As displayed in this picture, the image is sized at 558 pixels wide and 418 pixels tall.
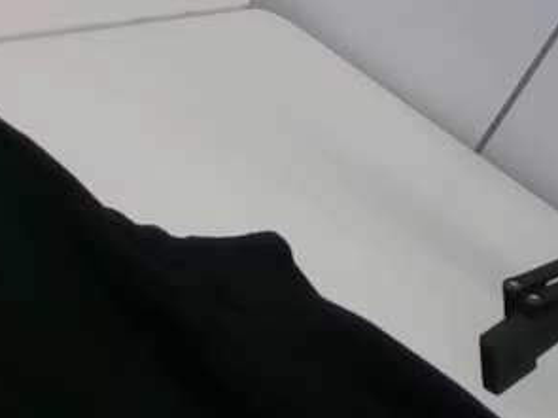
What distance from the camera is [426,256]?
643mm

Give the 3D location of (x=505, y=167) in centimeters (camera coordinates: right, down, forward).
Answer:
(16.8, -3.1, 84.9)

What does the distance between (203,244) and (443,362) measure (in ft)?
0.426

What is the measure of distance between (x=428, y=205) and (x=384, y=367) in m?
0.263

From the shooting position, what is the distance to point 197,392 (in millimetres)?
424

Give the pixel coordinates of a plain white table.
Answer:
[314,140]

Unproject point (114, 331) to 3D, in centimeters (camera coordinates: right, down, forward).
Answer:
(-6.2, 4.6, 43.4)

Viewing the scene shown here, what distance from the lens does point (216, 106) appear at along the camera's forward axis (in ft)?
2.205

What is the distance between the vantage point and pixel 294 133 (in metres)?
0.699

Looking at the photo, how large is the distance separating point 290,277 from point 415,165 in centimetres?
24.7

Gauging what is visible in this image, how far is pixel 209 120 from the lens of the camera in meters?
0.652

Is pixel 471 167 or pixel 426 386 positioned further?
pixel 471 167

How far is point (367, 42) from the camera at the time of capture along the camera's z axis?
0.870 m

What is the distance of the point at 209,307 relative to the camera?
0.459 metres

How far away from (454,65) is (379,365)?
0.430 m

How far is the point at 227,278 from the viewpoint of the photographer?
1.642 ft

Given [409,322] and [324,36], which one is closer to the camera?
[409,322]

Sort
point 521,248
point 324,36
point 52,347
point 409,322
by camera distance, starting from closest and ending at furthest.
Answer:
point 52,347 → point 409,322 → point 521,248 → point 324,36
